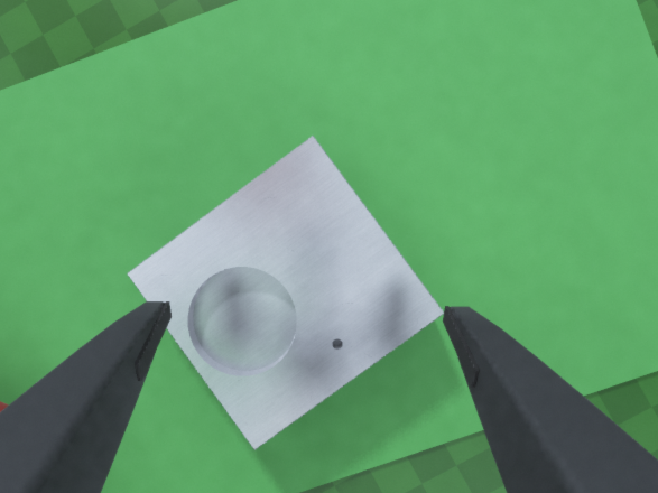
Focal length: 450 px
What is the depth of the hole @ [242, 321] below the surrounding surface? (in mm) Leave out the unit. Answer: 9
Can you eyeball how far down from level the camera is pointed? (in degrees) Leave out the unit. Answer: 88
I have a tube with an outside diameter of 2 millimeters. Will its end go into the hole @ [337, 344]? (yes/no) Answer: yes
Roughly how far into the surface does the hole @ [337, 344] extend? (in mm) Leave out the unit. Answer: 9
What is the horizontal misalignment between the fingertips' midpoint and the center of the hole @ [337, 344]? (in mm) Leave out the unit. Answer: 26
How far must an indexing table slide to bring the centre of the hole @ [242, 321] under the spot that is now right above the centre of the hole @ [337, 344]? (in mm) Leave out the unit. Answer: 44
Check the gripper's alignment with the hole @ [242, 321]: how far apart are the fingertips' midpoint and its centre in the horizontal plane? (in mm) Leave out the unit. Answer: 32
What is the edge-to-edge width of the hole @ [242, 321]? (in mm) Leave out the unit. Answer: 49
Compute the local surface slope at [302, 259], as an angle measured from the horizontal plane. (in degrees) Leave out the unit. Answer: 0
